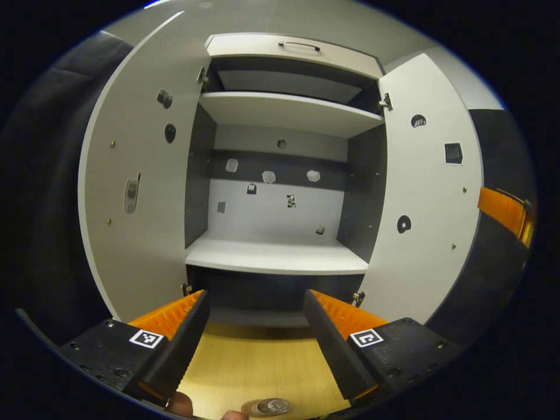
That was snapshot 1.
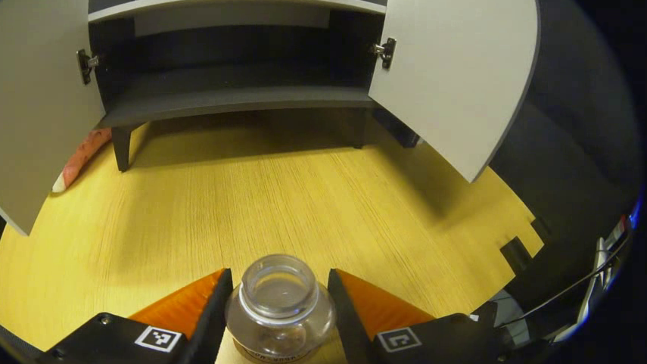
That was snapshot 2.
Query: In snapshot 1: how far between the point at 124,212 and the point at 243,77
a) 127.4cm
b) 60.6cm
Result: b)
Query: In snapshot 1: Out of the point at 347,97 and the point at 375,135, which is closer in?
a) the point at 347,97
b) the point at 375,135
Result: b)
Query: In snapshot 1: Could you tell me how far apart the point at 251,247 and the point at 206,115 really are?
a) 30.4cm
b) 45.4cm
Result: b)
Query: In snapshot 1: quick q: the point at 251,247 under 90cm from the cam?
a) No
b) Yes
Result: b)
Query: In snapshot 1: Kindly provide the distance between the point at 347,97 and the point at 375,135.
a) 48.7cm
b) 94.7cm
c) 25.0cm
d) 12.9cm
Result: c)
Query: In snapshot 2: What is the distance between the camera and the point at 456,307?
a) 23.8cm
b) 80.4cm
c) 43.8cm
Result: a)
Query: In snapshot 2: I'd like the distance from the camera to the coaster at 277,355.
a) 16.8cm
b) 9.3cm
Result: b)
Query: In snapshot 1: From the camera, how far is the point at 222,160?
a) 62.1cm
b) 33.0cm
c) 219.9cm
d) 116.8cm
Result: a)
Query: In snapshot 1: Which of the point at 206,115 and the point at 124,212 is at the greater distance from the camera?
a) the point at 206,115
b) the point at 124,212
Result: a)
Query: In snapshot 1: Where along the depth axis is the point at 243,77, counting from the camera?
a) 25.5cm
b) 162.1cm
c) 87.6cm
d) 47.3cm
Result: d)
